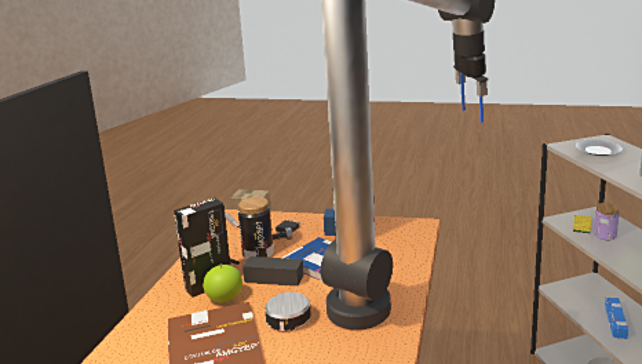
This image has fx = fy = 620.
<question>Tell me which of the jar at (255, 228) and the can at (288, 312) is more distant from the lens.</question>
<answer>jar</answer>
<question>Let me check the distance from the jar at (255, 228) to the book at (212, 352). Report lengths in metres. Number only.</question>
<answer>0.33</answer>
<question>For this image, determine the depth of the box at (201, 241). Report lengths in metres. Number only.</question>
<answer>1.30</answer>
